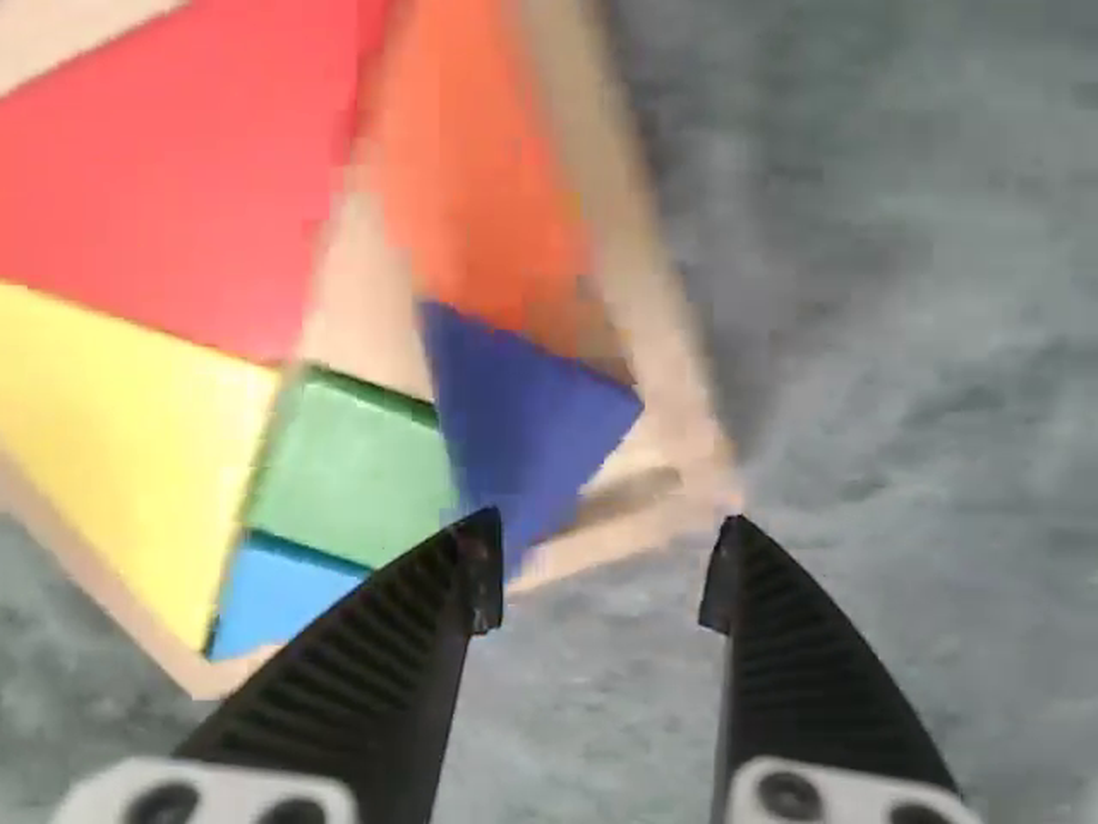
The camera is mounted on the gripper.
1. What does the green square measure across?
3.6cm
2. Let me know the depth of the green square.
14.4cm
